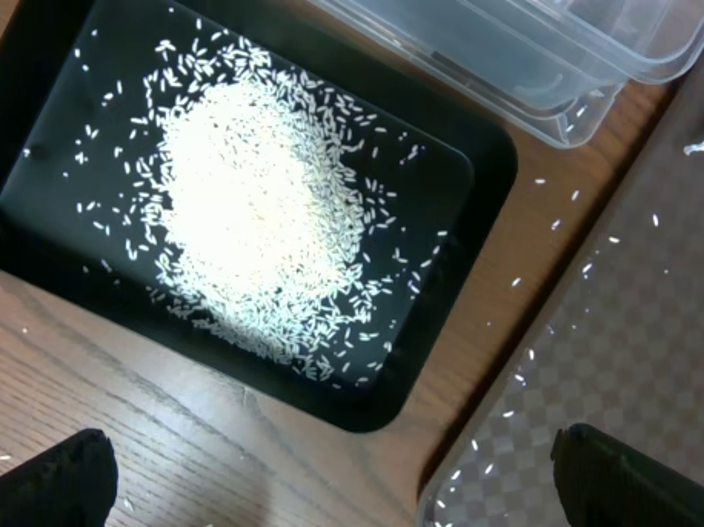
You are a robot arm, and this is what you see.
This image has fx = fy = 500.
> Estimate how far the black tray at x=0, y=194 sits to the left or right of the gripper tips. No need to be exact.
192 mm left or so.
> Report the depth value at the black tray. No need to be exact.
The depth is 287 mm.
